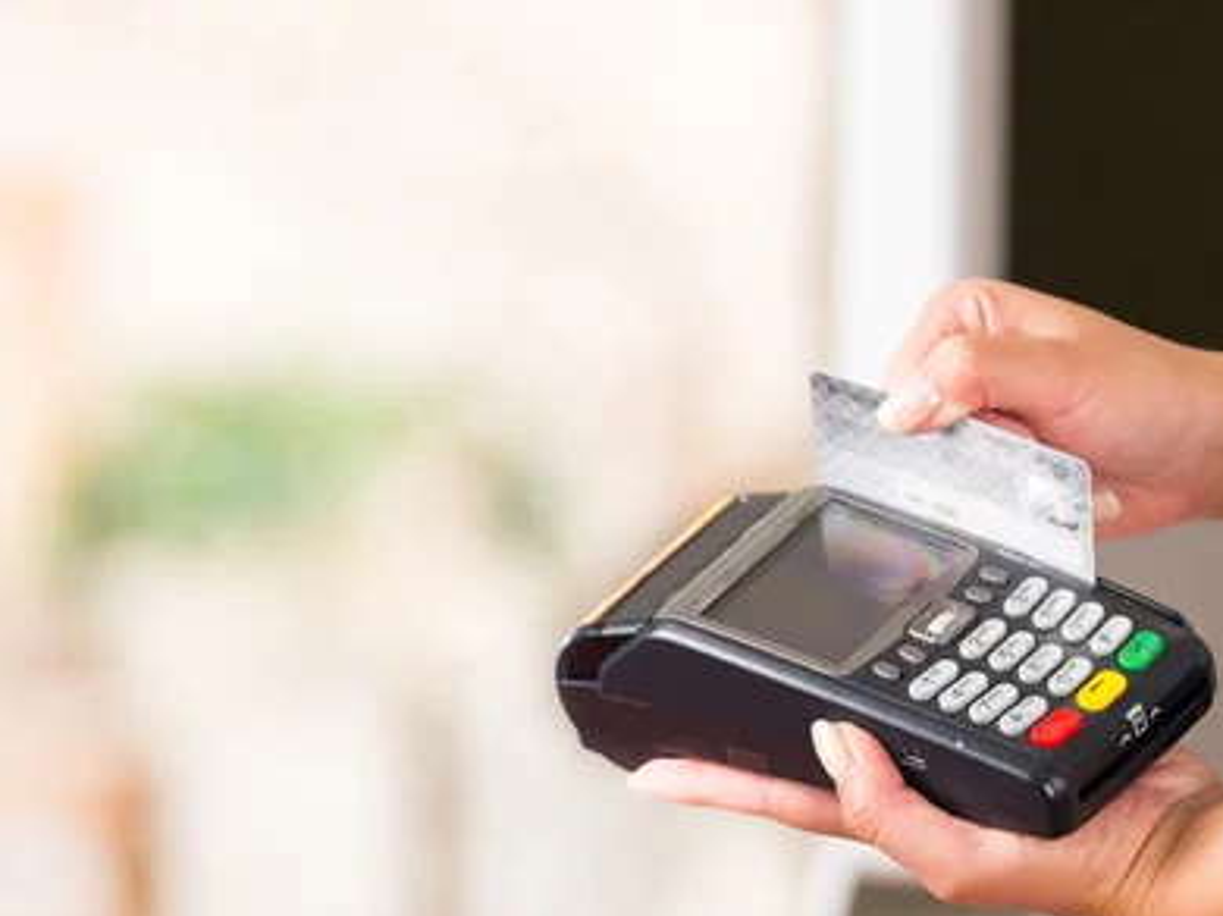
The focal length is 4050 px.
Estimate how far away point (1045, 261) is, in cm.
181.4
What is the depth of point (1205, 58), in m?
1.859
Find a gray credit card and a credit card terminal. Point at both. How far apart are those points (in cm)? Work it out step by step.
Gray credit card: pixel (958, 478), depth ≈ 123.1 cm
Credit card terminal: pixel (882, 660), depth ≈ 117.3 cm
Difference across the image ≈ 5.9 cm
Depth difference = 123.1 - 117.3 = 5.8 cm
Straight-line distance = sqrt(difference across the image^2 + depth difference^2) = sqrt(5.9^2 + 5.8^2) = 8.3 cm
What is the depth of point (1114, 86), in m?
1.845
